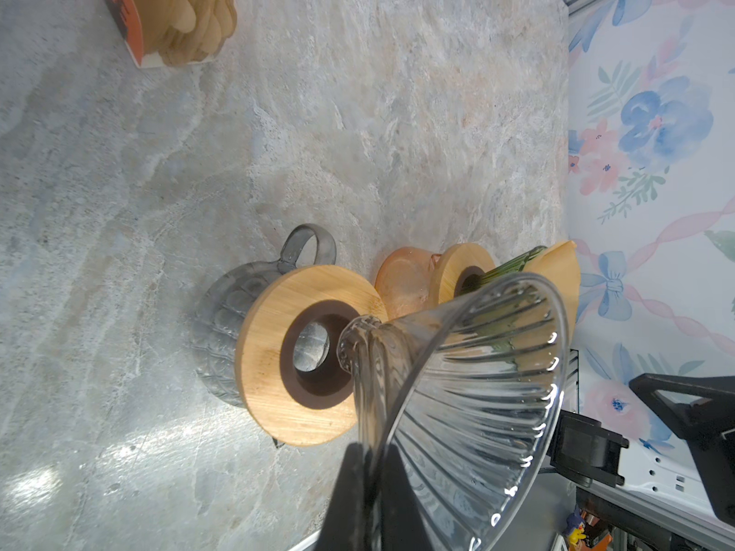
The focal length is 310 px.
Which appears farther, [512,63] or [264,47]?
[512,63]

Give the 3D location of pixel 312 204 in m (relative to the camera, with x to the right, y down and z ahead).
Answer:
(-0.053, -0.063, 0.297)

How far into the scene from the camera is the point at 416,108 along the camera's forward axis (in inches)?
14.97

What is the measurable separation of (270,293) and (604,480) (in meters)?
0.510

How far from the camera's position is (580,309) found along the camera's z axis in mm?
725

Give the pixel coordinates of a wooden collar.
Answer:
(267, 363)

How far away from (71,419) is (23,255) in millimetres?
98

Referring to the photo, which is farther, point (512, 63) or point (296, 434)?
point (512, 63)

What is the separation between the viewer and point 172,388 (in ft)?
0.758

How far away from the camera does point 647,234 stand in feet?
2.031

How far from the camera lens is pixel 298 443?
0.575 ft

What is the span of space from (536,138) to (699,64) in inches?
12.04

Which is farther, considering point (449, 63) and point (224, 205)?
point (449, 63)

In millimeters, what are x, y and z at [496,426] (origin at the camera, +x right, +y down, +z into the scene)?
(61, 67, 143)

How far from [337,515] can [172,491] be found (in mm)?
241

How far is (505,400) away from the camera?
0.143 meters

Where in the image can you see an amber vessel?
(404, 286)

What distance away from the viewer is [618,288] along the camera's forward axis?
0.663 m

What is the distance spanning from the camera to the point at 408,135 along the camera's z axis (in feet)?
1.225
